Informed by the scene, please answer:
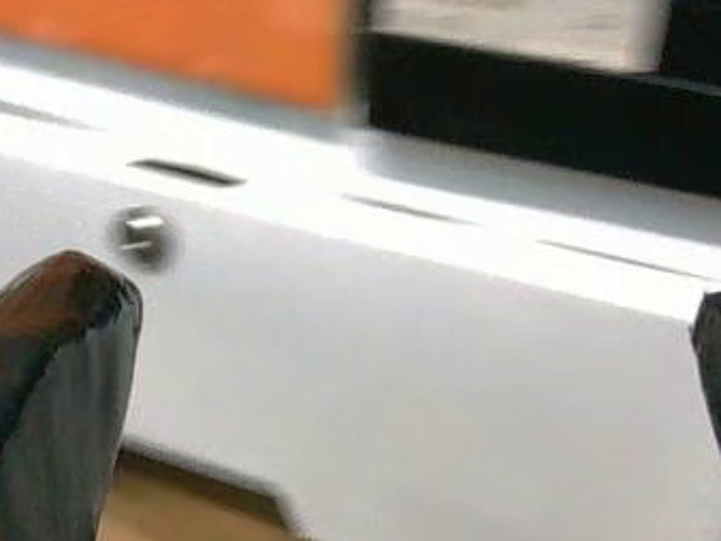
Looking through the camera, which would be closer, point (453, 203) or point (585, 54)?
point (585, 54)

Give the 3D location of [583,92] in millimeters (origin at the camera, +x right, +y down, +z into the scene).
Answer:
(55, -44, 215)

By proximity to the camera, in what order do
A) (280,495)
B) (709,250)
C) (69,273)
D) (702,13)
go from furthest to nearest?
(280,495) → (709,250) → (702,13) → (69,273)

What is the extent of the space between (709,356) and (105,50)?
21.2 cm

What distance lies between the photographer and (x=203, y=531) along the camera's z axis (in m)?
0.47

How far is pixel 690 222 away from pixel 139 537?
33.9 cm

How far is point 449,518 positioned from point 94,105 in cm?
18.3

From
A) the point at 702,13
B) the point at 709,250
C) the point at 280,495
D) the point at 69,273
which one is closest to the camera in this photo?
the point at 69,273

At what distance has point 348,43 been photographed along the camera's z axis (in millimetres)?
232

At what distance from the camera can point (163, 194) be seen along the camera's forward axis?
0.862 ft

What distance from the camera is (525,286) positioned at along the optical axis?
0.804 feet

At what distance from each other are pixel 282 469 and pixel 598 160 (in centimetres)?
16.1

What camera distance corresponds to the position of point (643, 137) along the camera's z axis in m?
0.22

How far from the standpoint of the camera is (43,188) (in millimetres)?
274

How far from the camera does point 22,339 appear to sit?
7.2 centimetres

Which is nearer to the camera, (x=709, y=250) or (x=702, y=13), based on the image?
(x=702, y=13)

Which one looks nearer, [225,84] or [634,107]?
[634,107]

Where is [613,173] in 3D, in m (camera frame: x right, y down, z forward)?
(0.065, -0.025, 0.224)

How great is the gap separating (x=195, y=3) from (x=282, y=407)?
5.30 inches

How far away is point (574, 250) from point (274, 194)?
0.09m

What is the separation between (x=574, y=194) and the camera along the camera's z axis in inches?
9.60

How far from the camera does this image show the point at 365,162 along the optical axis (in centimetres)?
25.8

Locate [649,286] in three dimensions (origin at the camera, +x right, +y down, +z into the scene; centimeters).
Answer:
(8.0, 0.5, 24.3)
